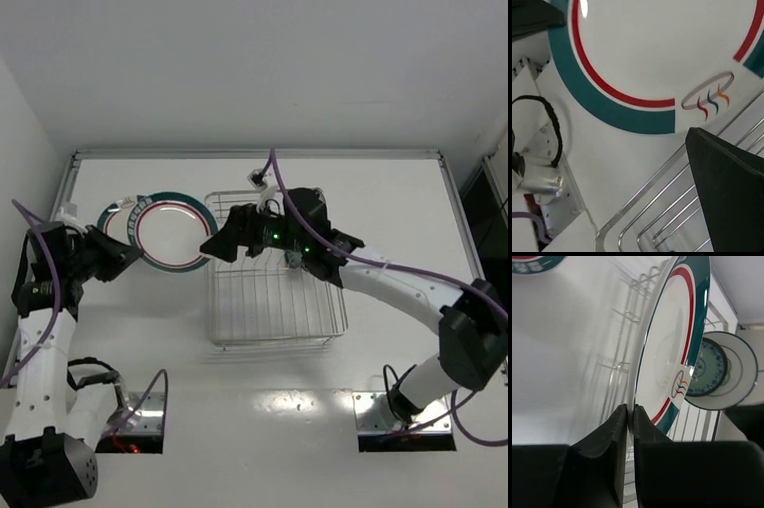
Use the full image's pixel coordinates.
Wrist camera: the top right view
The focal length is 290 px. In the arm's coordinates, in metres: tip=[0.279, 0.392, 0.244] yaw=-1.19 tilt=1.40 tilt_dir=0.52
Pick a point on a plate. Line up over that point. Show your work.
Plate: pixel (672, 8)
Going straight down, the gripper lands at: (749, 193)
Offset right in the image ≈ 0.030 m, ignoring height (the point only appears left of the landing spot because of the viewpoint)
Offset up in the image ≈ 0.108 m
Image right, in the arm's axes = (cos(yaw), sin(yaw)) = (cos(-1.19), sin(-1.19)) = (0.372, -0.928)
Image up, in the arm's axes = (-sin(yaw), cos(yaw)) = (0.928, 0.372)
Move = offset right * image right + offset up * image up = 0.030 * (0.372, -0.928) + 0.108 * (0.928, 0.372) = (0.111, 0.012) m
Target = tip + move = (0.279, 0.392) + (0.111, 0.012) = (0.390, 0.404) m
Distance to move = sqrt(0.111^2 + 0.012^2) = 0.112 m
Lined up before moving (within 0.02 m)? 0.112 >= 0.02, so no
